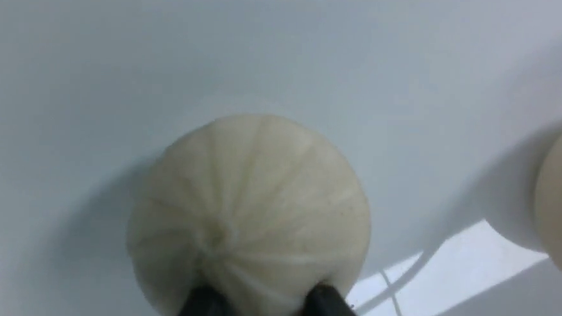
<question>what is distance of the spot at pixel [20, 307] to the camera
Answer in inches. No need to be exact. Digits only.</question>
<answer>5</answer>
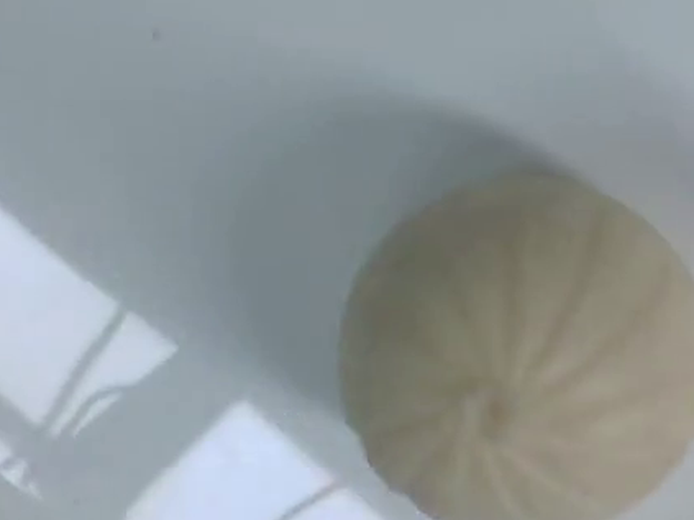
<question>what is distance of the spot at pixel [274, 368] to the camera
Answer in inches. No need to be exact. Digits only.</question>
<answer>10</answer>
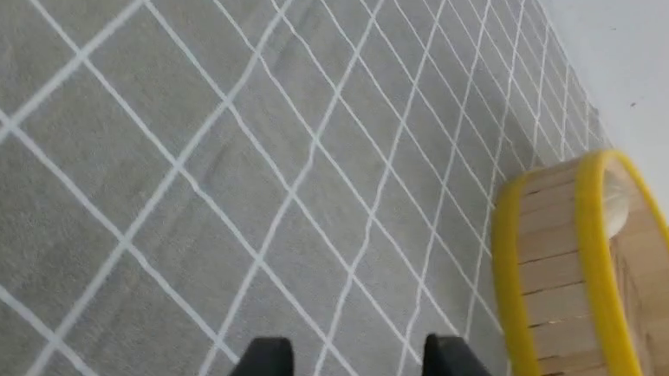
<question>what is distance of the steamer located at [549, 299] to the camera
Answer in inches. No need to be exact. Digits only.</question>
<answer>18</answer>
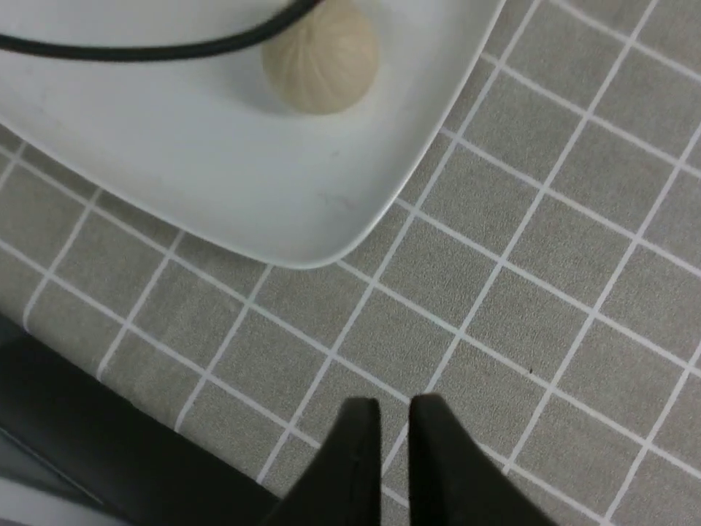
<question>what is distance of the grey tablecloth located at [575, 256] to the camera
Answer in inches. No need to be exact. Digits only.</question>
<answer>12</answer>
